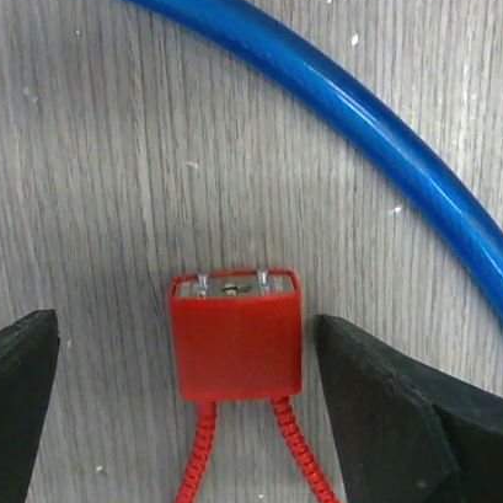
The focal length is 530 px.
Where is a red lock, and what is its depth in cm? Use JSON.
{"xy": [233, 306], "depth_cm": 13.2}
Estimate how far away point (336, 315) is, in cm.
15.2
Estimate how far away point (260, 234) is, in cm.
14.8
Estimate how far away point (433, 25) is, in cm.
13.0
